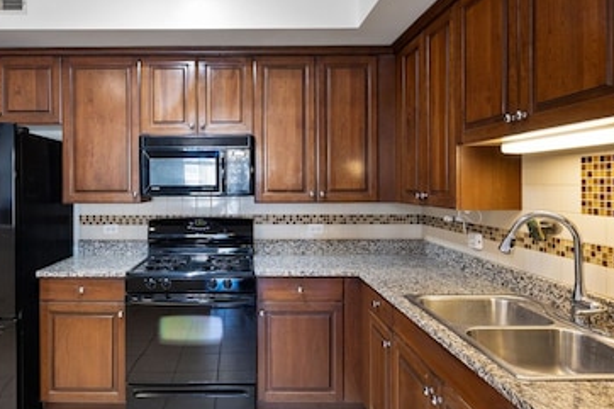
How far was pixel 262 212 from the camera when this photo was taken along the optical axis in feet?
11.2

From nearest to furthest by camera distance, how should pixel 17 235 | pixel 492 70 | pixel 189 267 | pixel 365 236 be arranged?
pixel 492 70 → pixel 17 235 → pixel 189 267 → pixel 365 236

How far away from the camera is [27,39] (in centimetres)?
272

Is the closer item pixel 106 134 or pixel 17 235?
pixel 17 235

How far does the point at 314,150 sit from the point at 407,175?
608 mm

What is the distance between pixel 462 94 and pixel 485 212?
763mm

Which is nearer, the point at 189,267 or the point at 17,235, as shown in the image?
the point at 17,235

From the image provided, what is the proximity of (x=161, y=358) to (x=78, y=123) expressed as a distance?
5.16ft

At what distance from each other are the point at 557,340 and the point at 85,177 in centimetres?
266

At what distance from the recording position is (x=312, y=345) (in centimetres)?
288

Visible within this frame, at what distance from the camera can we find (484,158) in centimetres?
241

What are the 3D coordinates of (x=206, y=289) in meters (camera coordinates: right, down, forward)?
(-0.59, 0.48, 2.71)

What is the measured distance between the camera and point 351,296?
9.48 feet

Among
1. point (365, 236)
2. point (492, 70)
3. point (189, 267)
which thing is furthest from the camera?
point (365, 236)

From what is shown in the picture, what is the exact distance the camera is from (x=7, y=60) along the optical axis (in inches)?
112

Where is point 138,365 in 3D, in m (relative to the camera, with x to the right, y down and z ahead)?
(-0.98, 0.93, 2.68)

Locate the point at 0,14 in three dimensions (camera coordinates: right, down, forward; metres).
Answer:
(-1.76, -1.09, 2.52)

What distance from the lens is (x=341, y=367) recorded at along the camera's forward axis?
290 centimetres

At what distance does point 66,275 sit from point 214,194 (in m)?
1.00

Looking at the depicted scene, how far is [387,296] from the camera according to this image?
2.30 metres

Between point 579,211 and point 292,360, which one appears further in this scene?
point 292,360

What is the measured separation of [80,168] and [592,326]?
2787 mm

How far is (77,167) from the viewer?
2.95 m
